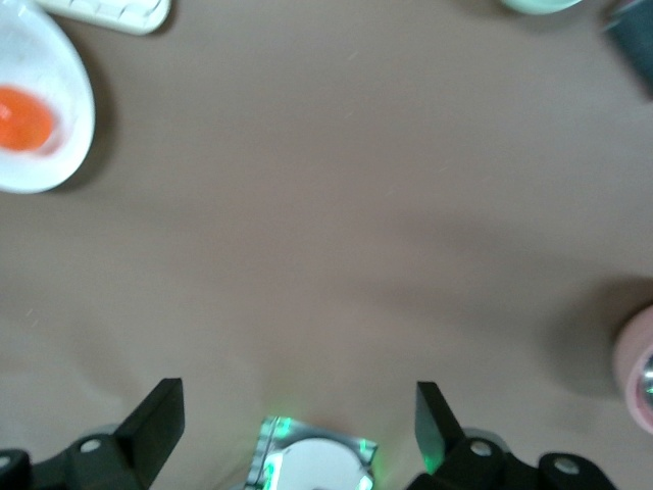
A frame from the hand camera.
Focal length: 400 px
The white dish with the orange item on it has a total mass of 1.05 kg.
Question: Please report the distance between the lens and the plate located at 46,163. In millimeters, please. A rough figure will do.
Answer: 494

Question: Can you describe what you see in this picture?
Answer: A gripper with two black fingers is over a plain greyish-beige surface, with a white dish holding something orange, a pink round object and a few other items around the edges.

Question: Please tell me the depth of pixel 225,366 as seen from the camera. In millimeters, please. A rough figure will do.
Answer: 625

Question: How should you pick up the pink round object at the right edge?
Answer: Grip its sides gently, keeping it upright.

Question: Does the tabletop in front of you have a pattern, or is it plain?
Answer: The tabletop is plain, with no printed pattern.

Question: distance camera pixel 524,438
In millimeters, please. A rough figure will do.
Answer: 632

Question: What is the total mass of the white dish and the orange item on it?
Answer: Their total mass is 1.05 kg.

Question: What is the depth value of the point located at 22,118? In millimeters, please. A rough figure will do.
Answer: 448

